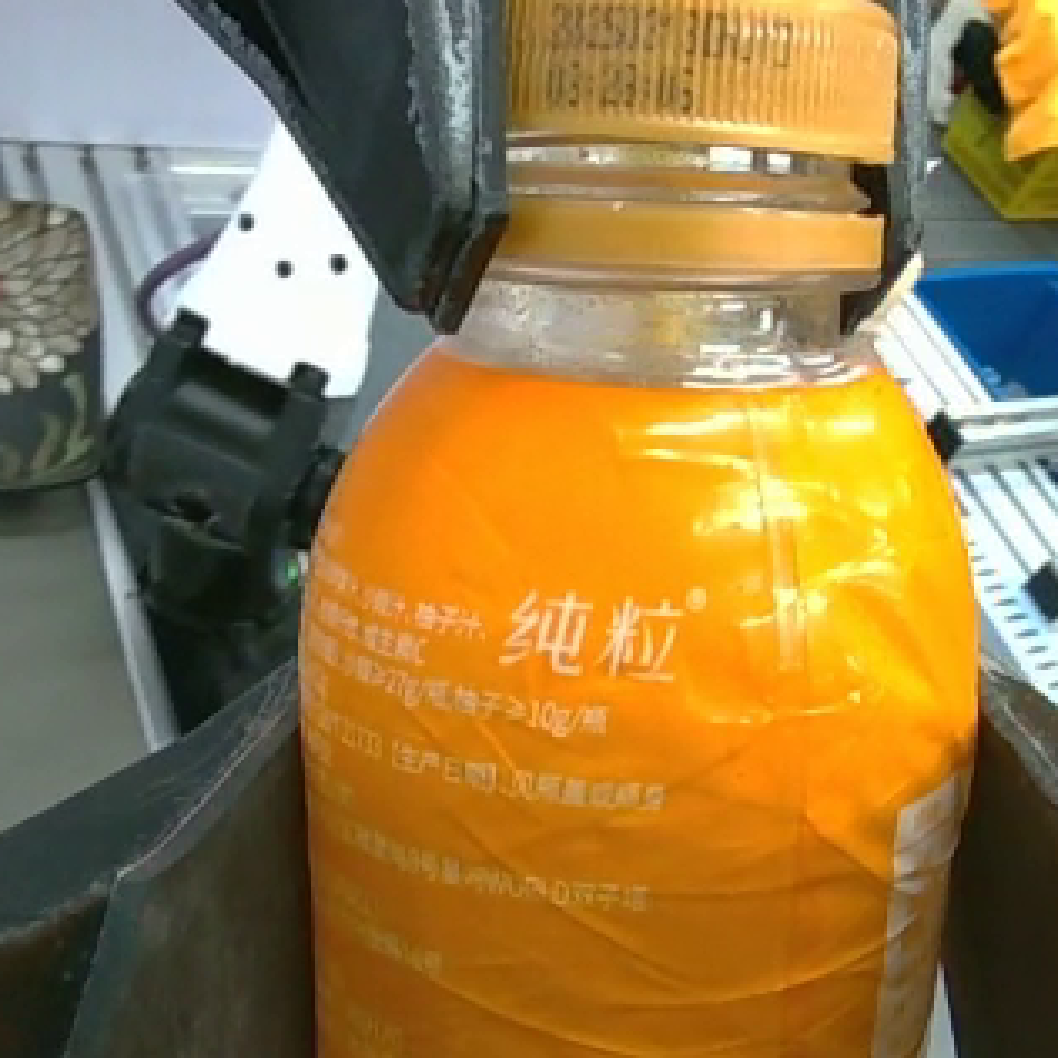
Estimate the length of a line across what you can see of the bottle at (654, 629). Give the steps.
Actual size ≈ 5.6 cm
Edge pixels: (303, 629), (975, 629)
Size in pixels = 975 − 303 = 672 px
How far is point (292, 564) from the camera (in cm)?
53.8
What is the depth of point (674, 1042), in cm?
9.9
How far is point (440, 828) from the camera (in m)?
0.098
